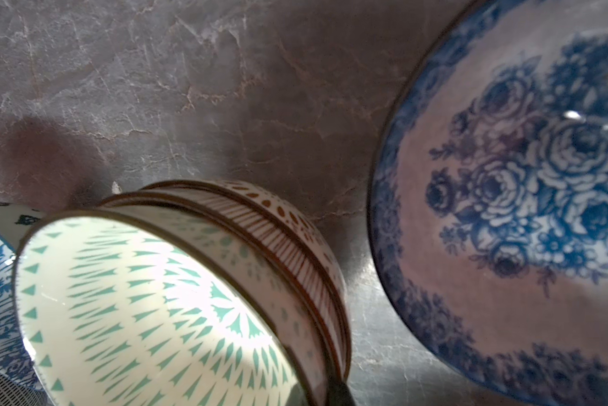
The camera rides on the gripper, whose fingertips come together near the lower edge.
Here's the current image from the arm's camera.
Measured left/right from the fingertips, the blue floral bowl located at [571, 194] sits 9.6 centimeters right.
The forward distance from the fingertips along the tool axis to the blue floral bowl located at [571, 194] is 4.8 centimeters.
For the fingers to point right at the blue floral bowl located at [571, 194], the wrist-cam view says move up.
